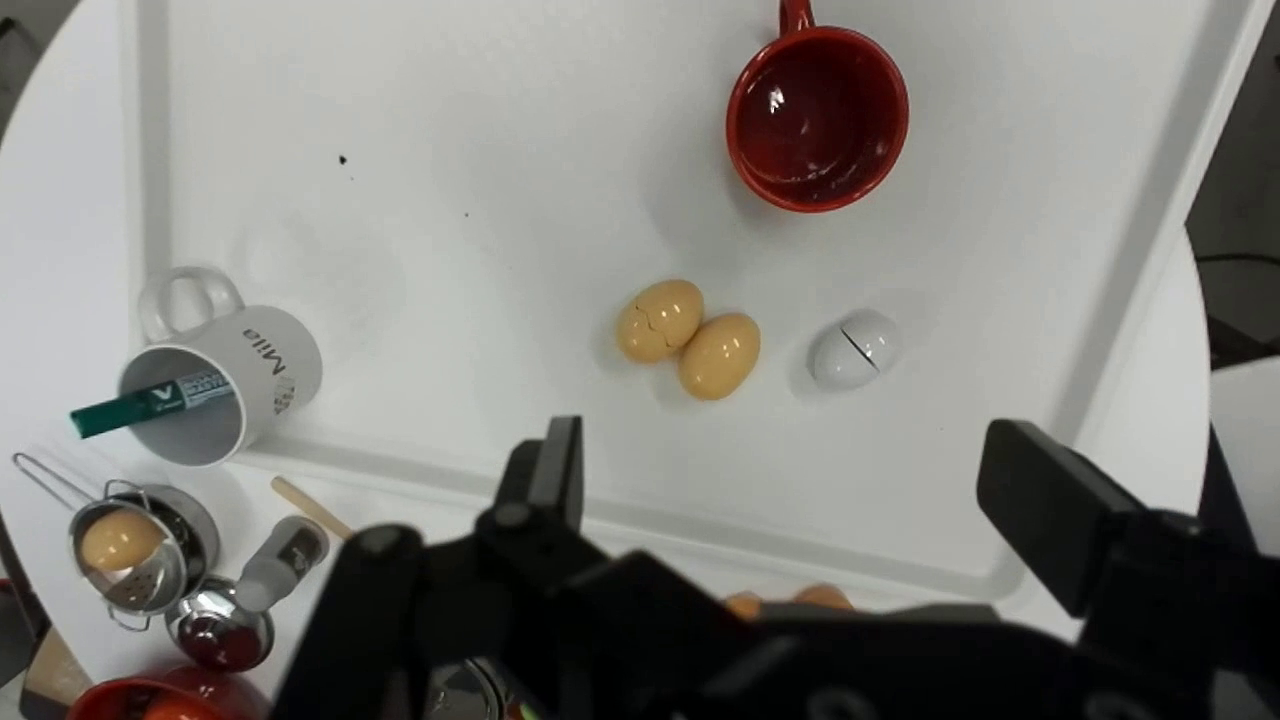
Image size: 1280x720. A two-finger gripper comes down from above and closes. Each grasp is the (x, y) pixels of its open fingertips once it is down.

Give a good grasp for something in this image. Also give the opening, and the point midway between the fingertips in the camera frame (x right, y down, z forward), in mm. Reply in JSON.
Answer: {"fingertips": [[232, 531], [319, 605]], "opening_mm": 83, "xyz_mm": [-269, 155, 545]}

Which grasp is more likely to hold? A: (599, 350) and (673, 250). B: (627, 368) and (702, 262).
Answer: B

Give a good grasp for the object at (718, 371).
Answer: [[675, 395], [709, 268]]

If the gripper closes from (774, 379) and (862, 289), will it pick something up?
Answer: No

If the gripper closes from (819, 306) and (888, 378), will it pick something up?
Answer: Yes

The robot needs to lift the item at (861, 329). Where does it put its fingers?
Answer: [[828, 303], [878, 388]]

